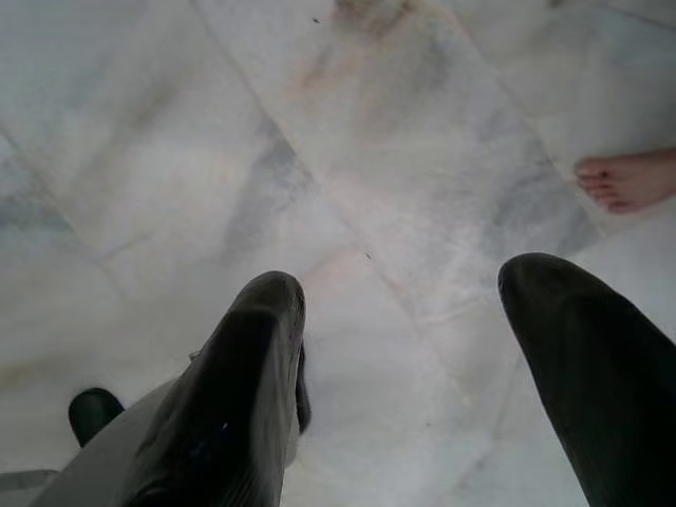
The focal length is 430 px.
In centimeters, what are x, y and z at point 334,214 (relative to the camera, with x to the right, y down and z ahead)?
(-0.6, -4.7, 60.1)

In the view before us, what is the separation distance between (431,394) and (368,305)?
0.162 m

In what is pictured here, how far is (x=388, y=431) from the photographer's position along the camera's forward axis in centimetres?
61.9

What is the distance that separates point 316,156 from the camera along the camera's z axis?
59.5cm

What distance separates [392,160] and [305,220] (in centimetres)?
15.0

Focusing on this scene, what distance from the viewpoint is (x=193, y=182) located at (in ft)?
1.909

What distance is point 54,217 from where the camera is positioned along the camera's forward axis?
1.846 ft

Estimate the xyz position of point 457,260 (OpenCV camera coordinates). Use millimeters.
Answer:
(173, 17, 622)

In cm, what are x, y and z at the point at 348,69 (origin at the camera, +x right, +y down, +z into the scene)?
(1.3, -24.9, 59.1)

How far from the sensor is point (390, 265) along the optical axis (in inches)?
24.01

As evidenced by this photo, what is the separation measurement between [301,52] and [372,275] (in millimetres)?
324

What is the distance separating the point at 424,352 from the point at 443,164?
27.4 cm

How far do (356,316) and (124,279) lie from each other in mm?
323

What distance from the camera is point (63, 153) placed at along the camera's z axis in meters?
0.560

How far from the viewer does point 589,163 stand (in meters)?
0.642

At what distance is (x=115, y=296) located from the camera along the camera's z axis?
22.76 inches

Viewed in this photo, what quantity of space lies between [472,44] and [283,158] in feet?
1.046

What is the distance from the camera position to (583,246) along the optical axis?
67.2cm
